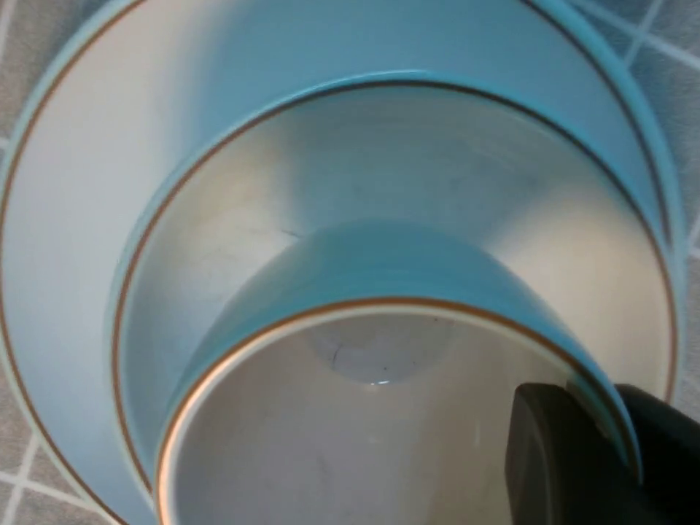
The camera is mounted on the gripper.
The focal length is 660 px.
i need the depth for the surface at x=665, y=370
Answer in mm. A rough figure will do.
187 mm

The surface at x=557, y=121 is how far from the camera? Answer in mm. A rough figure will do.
161 mm

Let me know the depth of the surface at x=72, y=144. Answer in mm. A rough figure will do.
152 mm

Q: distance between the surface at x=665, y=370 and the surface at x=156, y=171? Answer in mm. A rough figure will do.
146 mm

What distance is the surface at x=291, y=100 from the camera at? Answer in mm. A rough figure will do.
154 mm

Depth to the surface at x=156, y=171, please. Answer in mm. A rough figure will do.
159 mm

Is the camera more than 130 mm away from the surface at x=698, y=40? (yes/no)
yes

